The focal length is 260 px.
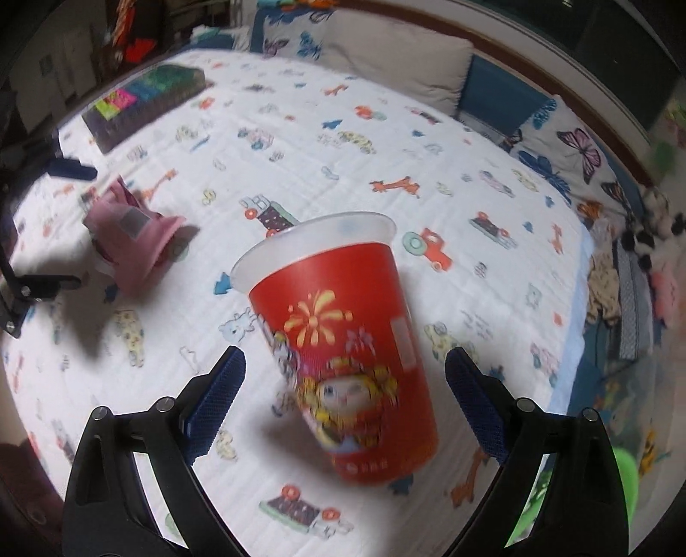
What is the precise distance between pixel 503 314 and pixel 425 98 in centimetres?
89.4

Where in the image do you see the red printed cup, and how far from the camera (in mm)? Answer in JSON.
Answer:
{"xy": [343, 351], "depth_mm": 96}

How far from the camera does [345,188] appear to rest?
229mm

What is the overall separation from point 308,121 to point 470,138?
0.761 ft

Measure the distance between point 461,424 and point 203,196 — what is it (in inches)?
10.91

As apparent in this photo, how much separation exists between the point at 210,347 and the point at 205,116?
304mm

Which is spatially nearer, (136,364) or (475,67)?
(136,364)

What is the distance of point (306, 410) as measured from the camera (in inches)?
4.03

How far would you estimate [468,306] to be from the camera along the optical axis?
0.191 meters

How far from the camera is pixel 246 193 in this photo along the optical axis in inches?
8.37

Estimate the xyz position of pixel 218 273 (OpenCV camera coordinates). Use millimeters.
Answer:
(-92, -2, 176)

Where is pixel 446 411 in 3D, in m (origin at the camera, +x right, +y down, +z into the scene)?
(0.069, 0.091, 0.153)

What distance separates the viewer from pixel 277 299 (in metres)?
0.105

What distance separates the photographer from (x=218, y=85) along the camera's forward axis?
319 millimetres

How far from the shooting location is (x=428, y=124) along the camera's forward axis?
31.3 centimetres

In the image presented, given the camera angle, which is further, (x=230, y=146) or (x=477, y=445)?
(x=230, y=146)

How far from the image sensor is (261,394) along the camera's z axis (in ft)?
0.475
